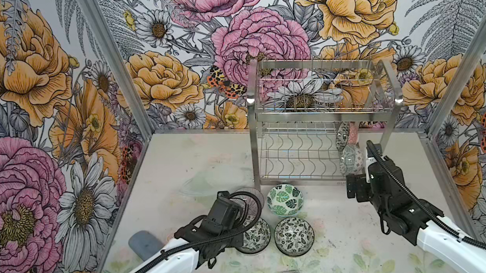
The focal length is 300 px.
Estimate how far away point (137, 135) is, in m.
1.180
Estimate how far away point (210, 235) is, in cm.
62.0
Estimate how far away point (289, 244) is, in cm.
89.0
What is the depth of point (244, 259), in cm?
88.8
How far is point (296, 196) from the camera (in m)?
0.993
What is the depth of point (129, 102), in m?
1.098
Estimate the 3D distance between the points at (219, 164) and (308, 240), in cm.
44.9
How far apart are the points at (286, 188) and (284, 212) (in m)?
0.081
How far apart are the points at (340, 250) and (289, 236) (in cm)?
16.9
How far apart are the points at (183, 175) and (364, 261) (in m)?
0.685
